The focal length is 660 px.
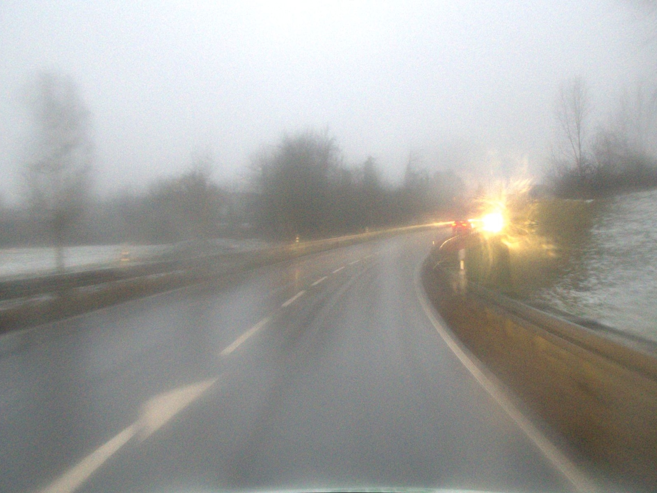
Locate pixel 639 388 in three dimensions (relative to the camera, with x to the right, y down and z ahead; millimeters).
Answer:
(5693, 2474, 12002)

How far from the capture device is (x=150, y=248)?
16.9 m

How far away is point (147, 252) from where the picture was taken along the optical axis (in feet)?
55.3

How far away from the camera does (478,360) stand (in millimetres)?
8668

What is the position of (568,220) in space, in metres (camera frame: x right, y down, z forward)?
(10.96, -1.11, 29.98)

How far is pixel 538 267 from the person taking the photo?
88.8 feet

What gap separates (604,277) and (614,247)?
113cm

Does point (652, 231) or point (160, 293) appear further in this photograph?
point (652, 231)

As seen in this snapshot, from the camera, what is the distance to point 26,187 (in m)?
21.9

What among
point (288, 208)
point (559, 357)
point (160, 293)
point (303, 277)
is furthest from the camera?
point (288, 208)

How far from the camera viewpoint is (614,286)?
23.0 m

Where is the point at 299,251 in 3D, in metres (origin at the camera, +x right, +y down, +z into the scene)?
(-1.79, 0.29, 40.55)

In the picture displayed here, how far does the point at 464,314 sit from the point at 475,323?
1.16m

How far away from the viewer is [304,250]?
40.4 m

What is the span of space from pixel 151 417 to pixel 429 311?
9641mm

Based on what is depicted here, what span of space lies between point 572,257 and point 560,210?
8.98 meters

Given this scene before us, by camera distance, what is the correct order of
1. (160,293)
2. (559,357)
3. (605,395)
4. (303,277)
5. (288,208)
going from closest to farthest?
(605,395)
(559,357)
(160,293)
(303,277)
(288,208)

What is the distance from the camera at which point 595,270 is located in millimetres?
23337

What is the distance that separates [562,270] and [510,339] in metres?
15.8

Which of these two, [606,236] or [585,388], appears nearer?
[585,388]

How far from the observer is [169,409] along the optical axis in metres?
6.02

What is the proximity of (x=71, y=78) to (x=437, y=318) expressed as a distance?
50.7ft

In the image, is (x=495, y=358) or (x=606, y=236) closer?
(x=495, y=358)
